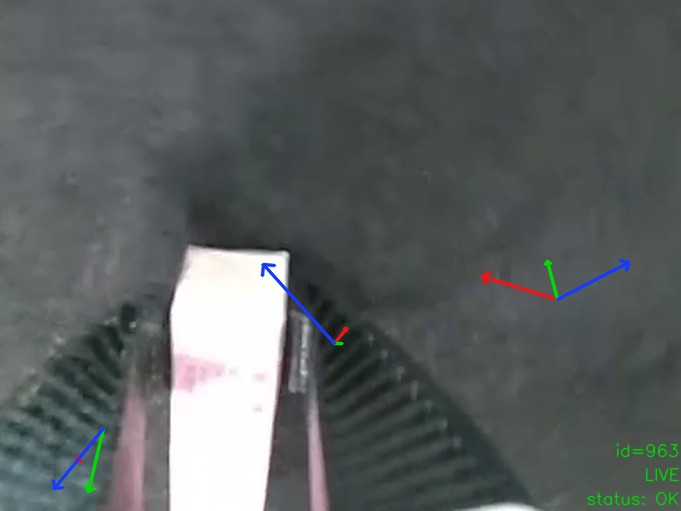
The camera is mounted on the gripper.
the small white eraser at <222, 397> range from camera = 12 cm
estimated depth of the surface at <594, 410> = 14 cm
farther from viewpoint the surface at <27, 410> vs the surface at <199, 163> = the surface at <199, 163>
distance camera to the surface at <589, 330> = 13 cm
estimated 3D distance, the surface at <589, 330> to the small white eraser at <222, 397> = 6 cm
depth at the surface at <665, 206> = 12 cm
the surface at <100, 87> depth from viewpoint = 11 cm
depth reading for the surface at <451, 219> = 12 cm
